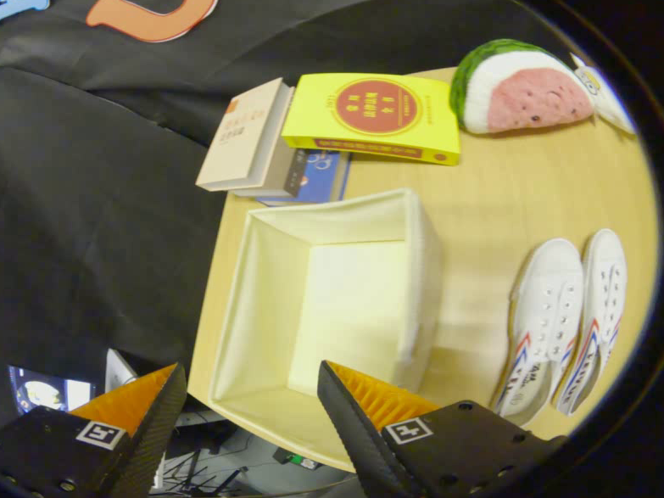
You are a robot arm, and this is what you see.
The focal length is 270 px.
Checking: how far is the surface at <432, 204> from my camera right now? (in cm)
37.9 cm

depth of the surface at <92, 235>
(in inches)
22.1 in

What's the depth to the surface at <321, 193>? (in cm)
42.9 cm

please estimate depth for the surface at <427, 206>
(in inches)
15.1 in

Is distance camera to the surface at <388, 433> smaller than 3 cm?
no

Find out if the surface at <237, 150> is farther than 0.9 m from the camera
no

